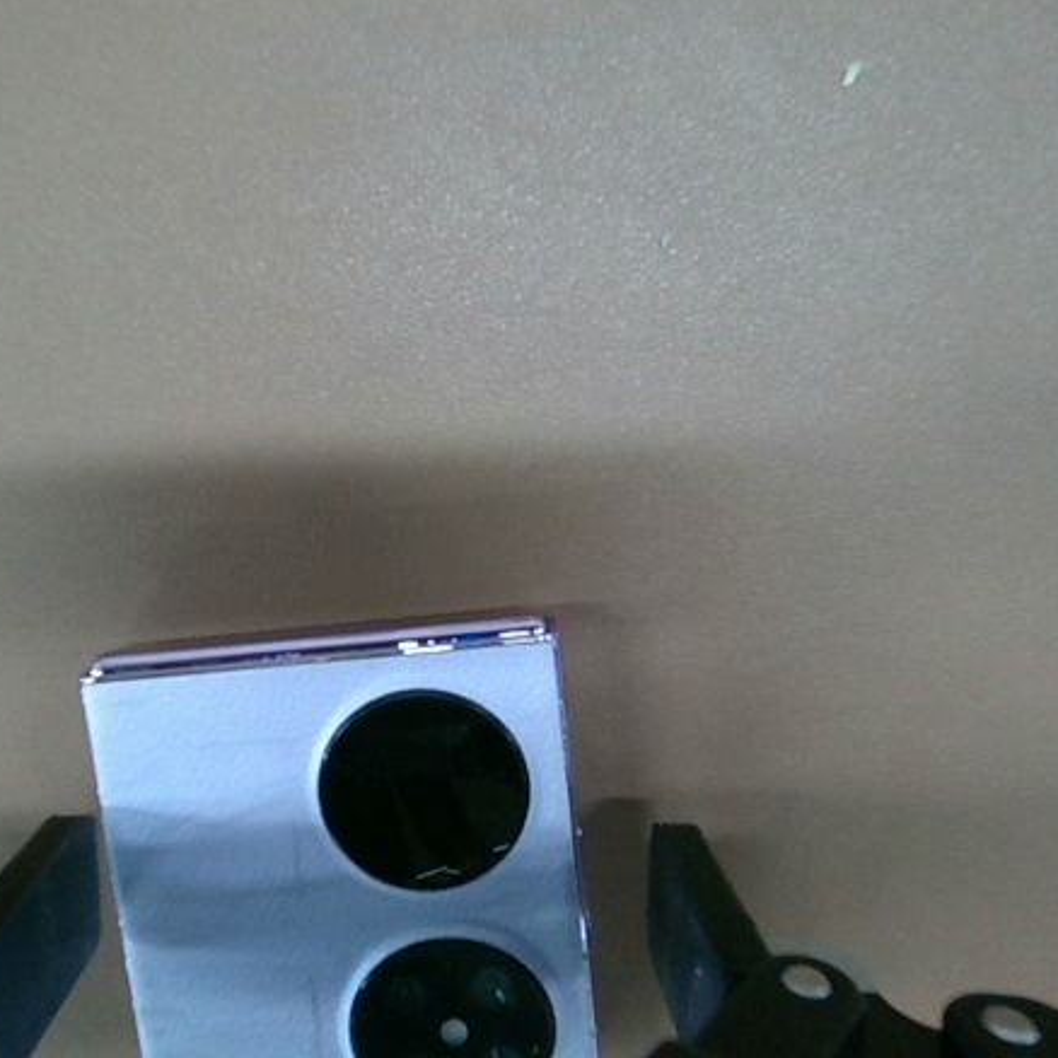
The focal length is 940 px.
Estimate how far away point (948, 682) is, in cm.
15.0
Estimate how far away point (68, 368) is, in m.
0.150
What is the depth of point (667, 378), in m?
0.147
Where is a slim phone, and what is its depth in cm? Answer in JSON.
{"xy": [339, 822], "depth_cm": 14.1}
